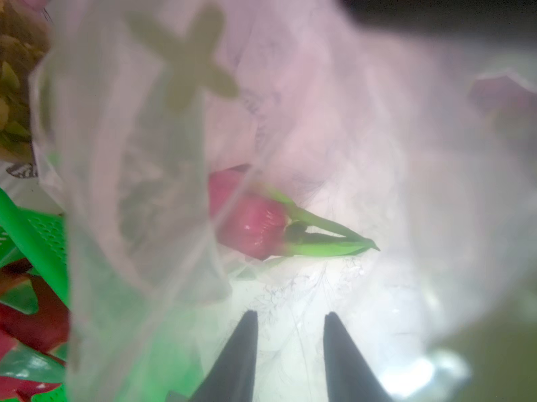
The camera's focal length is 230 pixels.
The green basket at (33, 235) — depth?
a) 50 mm
b) 341 mm
c) 179 mm
d) 94 mm
Answer: c)
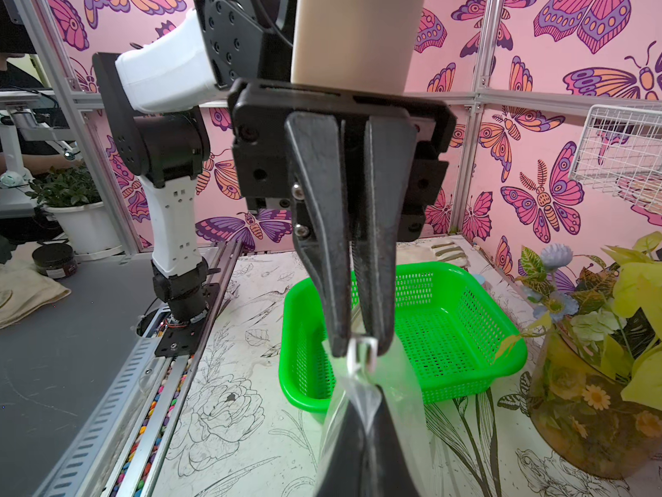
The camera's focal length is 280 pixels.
The potted plant at (644, 377) — depth?
a) 146 mm
b) 360 mm
c) 229 mm
Answer: c)
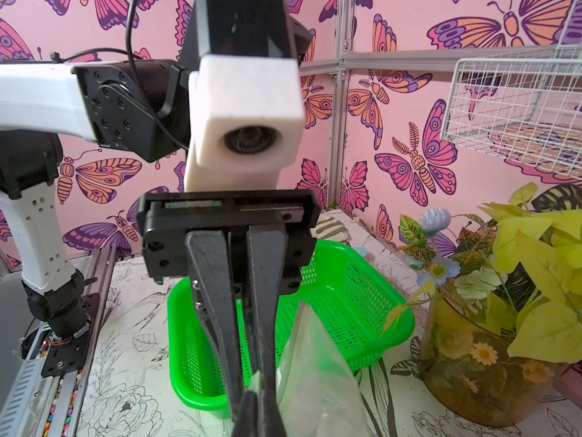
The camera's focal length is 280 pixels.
The potted plant at (545, 288) — depth?
a) 67 mm
b) 103 mm
c) 158 mm
d) 243 mm
Answer: d)
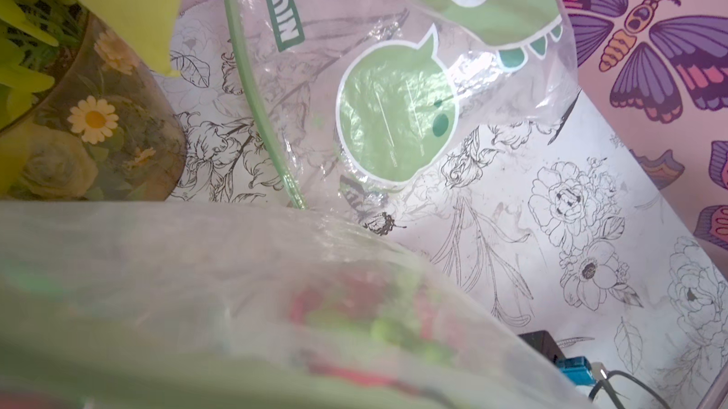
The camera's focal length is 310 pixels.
The potted plant at (62, 127) — depth?
a) 306 mm
b) 173 mm
Answer: b)
